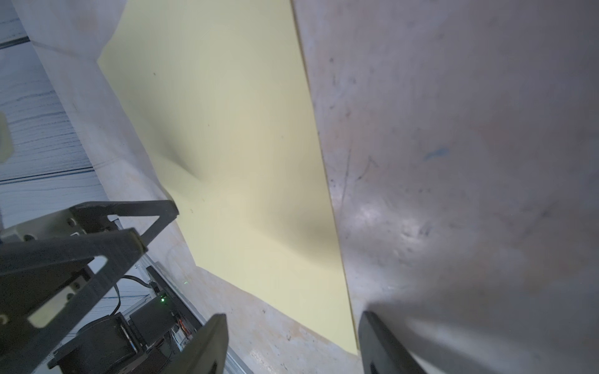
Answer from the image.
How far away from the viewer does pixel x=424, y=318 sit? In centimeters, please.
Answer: about 7.1 cm
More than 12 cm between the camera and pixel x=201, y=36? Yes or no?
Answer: no
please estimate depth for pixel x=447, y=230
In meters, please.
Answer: about 0.056 m
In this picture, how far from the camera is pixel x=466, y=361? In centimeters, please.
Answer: about 6.7 cm
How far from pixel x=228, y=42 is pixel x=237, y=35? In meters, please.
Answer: about 0.006 m
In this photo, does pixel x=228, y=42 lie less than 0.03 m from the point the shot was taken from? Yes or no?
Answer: no
